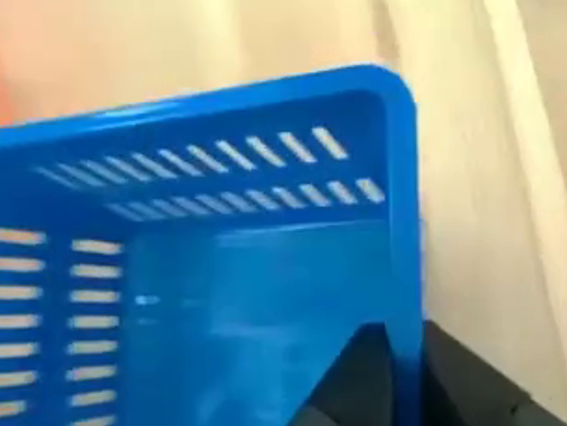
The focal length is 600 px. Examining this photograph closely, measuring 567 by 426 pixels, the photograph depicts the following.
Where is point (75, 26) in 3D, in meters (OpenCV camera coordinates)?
(-0.081, -0.073, 0.252)

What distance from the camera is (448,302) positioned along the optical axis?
0.196 meters

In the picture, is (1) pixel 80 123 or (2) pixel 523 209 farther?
(2) pixel 523 209

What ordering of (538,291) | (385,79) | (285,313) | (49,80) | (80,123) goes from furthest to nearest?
(49,80)
(538,291)
(285,313)
(80,123)
(385,79)

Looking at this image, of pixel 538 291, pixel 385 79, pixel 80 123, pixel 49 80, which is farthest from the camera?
pixel 49 80

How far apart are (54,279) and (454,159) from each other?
134 mm

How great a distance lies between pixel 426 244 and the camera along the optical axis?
20.2cm

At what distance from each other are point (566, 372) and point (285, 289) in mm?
100

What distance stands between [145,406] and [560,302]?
5.23 inches

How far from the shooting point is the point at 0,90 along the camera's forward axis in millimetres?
251

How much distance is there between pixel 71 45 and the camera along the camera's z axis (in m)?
0.250

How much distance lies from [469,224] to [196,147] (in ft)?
0.370

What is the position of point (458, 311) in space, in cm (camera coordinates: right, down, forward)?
(5.9, 3.3, 19.5)

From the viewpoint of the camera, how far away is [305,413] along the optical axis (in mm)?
69

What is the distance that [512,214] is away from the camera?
0.656 ft

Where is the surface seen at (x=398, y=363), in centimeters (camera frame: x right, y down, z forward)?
(1.8, 2.3, 8.9)

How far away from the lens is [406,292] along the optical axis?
0.301 feet

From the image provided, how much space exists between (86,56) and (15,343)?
142 millimetres

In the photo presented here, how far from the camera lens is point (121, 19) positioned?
24.9 cm

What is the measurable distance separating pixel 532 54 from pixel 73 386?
0.602 feet

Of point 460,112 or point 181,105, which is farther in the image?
point 460,112

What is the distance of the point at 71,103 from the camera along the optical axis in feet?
0.799

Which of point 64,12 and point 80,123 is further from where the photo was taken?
point 64,12
